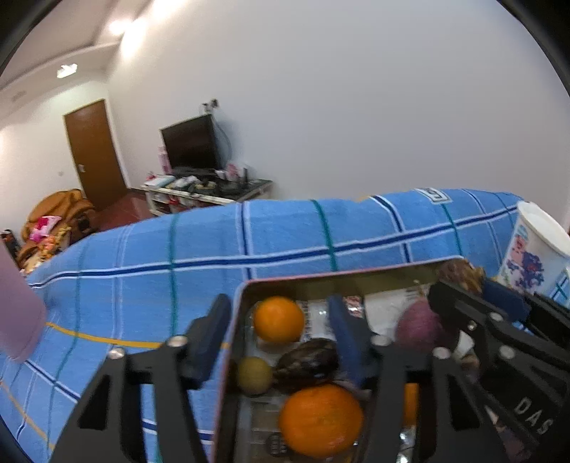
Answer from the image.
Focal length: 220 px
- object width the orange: 3.9 cm
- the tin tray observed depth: 14.4 cm
